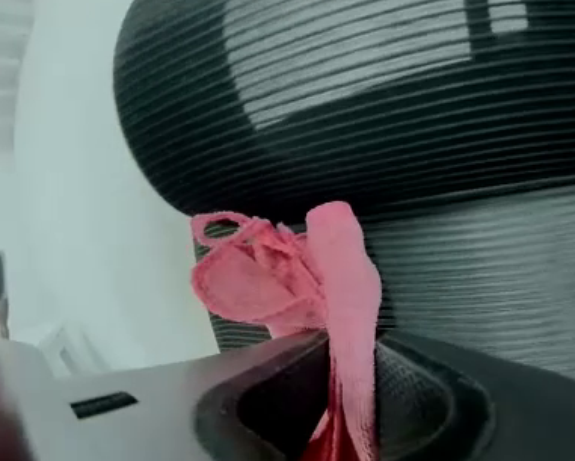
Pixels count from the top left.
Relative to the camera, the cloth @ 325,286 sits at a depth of 0.097 meters.
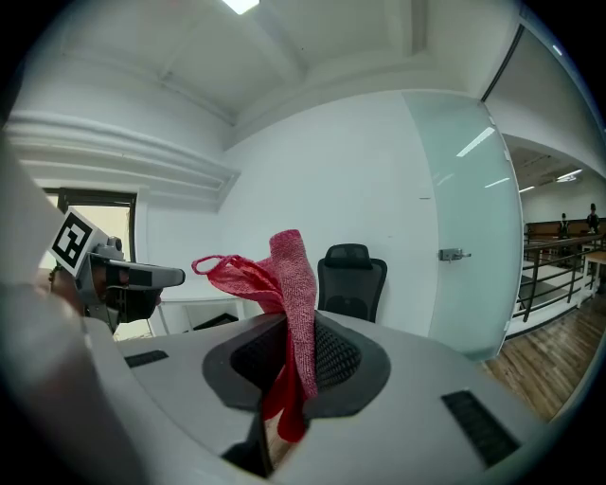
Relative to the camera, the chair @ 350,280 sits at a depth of 1.005 meters.
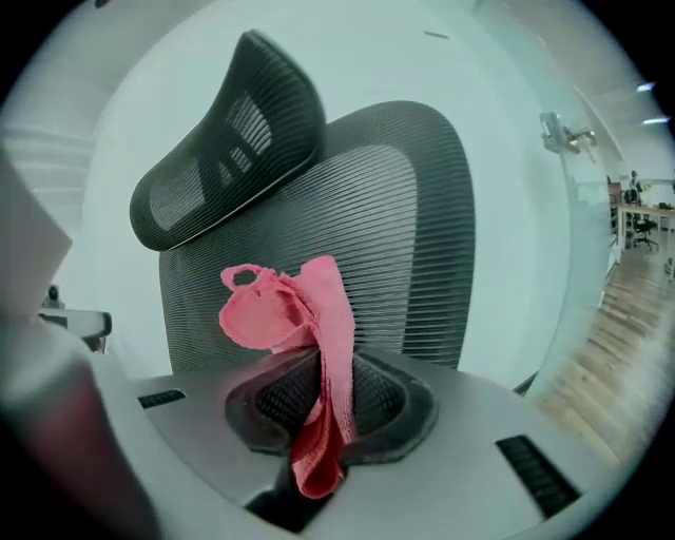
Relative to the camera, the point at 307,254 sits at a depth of 0.140 meters.
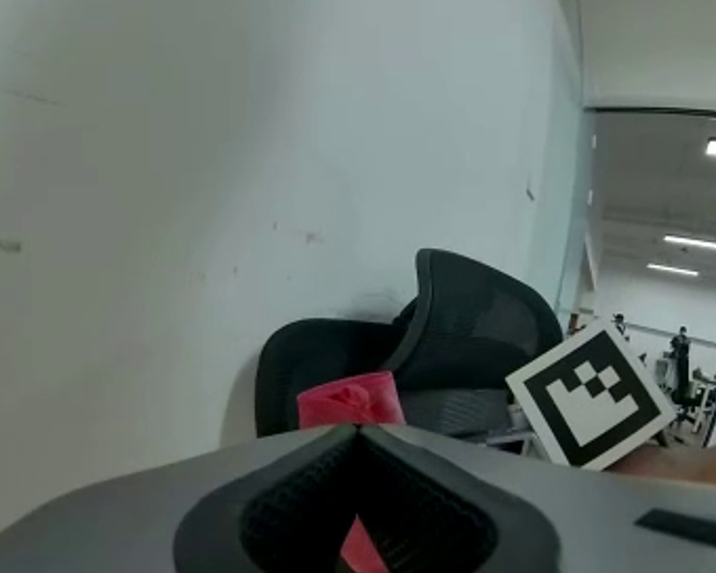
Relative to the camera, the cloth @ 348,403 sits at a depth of 0.206 meters.
